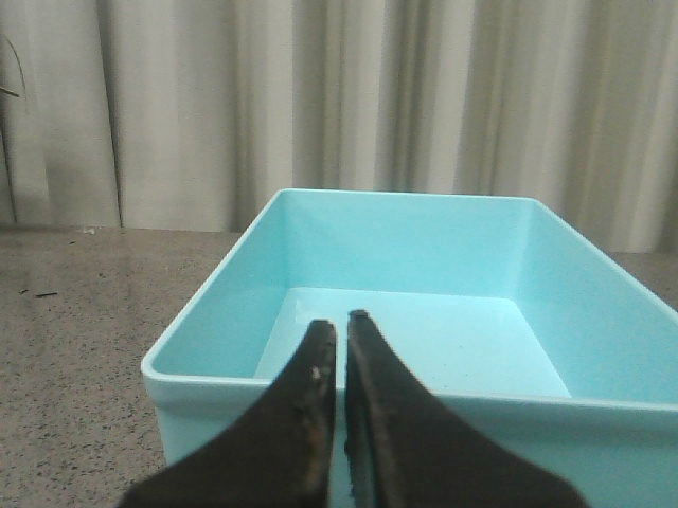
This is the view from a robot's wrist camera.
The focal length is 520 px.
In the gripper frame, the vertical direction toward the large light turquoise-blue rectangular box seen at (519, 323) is down.
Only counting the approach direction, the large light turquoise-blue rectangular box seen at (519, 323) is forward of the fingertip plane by 28.9 centimetres.
